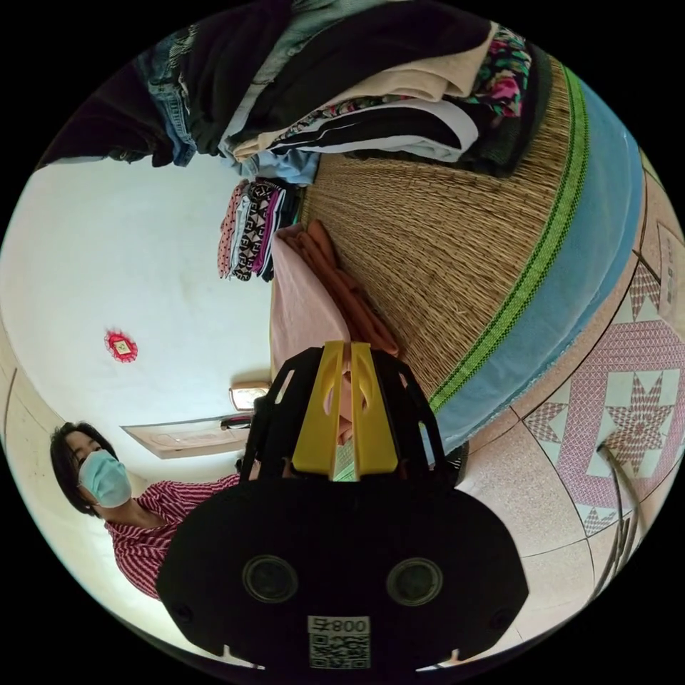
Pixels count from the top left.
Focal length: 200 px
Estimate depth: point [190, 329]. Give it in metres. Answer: approximately 1.297 m
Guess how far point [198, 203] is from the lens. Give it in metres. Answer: approximately 0.771 m
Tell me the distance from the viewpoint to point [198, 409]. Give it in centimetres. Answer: approximately 198.9 cm
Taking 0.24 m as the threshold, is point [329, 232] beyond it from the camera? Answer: yes
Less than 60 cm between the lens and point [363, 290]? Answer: yes
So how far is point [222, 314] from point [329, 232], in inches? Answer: approximately 49.1 in
